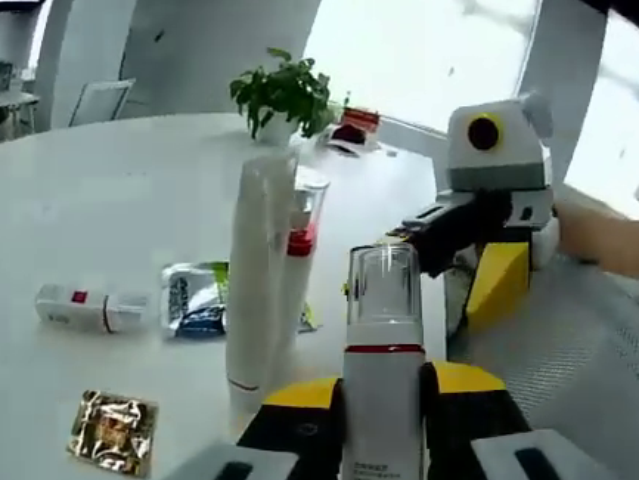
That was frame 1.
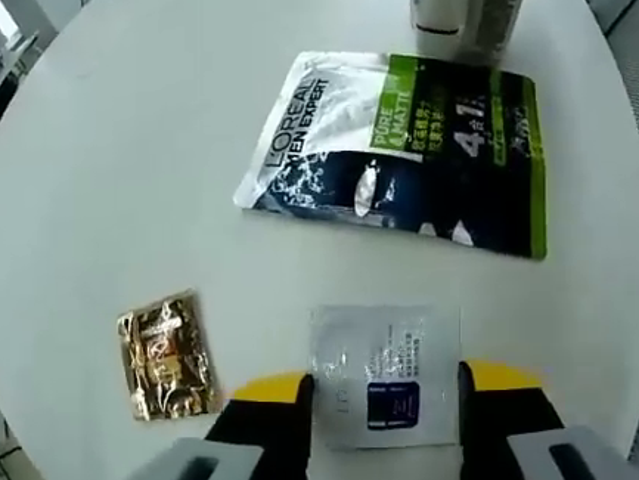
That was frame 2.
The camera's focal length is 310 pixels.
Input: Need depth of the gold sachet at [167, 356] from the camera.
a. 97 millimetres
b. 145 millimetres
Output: b.
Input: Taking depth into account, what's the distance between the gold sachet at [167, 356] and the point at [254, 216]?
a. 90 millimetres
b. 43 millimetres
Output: a.
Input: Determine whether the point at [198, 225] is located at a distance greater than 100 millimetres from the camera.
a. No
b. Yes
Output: b.
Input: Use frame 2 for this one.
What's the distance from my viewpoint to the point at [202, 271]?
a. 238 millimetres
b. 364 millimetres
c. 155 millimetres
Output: c.
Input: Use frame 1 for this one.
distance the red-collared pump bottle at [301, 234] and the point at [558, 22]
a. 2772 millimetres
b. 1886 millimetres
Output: a.
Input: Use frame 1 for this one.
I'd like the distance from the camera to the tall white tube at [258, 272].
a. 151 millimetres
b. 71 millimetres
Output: a.
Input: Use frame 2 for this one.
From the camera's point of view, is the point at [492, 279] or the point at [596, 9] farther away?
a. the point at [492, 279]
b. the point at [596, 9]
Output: b.
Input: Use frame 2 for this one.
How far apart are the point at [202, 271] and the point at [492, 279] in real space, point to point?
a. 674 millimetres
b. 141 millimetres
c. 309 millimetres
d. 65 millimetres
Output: b.
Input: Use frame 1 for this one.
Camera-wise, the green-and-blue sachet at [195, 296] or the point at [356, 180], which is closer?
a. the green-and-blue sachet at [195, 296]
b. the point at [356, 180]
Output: a.
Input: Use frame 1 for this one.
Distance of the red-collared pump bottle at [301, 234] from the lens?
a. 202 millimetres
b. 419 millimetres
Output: a.
